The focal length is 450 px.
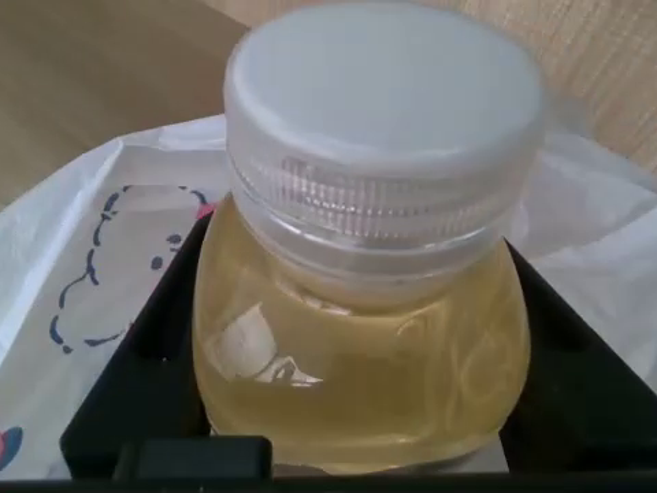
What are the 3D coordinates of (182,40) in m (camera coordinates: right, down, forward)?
(-0.105, -0.147, 0.303)

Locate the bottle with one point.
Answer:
[363, 341]

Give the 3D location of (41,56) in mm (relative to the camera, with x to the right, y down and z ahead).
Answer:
(-187, -123, 268)

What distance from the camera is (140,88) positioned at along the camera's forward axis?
26.6 centimetres

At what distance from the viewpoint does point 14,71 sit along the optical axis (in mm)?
257

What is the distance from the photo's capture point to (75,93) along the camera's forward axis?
0.25 meters

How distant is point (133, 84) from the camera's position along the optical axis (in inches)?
10.51

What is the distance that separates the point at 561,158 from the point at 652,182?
0.04 m

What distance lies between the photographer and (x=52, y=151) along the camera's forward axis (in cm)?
22.6

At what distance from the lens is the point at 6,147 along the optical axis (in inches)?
8.76

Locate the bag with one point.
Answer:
(41, 315)

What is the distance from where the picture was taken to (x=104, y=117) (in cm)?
24.7

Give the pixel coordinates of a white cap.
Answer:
(383, 102)

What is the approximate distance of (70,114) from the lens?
0.24 m
